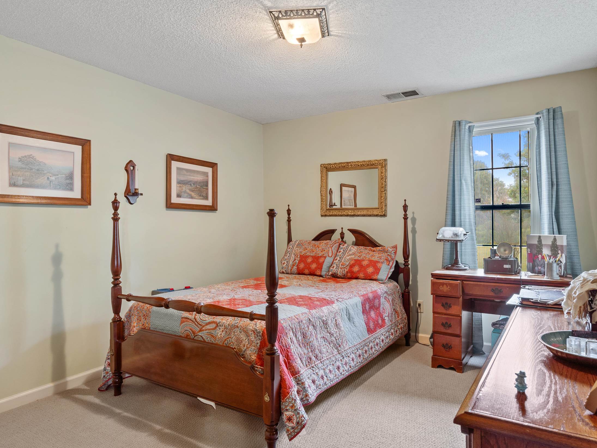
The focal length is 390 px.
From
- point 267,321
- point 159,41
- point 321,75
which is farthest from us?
point 321,75

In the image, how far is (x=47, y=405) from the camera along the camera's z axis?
2.95 meters

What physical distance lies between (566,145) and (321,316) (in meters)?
2.53

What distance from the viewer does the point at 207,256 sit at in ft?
14.1

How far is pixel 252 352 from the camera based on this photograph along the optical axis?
224 centimetres

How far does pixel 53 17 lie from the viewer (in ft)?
8.48

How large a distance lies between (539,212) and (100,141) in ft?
12.3

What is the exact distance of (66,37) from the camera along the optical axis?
9.32 feet

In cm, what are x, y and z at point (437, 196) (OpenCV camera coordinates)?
(141, -28, 384)

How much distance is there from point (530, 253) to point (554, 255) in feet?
0.83

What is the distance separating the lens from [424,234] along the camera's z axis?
155 inches

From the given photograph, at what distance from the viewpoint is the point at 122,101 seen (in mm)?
3561

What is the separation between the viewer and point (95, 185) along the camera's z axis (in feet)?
11.1

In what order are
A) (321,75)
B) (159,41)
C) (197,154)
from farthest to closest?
(197,154) → (321,75) → (159,41)

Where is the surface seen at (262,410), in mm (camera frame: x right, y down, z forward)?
(-187, 1014, 2211)

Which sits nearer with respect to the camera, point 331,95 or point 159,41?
point 159,41

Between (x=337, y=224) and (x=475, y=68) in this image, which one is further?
(x=337, y=224)

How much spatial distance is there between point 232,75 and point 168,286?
2.03 metres

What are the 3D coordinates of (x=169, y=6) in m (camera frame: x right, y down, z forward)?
(-0.75, -1.28, 2.37)

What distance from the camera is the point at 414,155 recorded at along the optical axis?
397cm

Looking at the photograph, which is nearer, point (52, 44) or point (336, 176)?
point (52, 44)

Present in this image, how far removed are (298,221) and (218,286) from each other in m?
1.55

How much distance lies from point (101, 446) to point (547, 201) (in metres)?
3.55
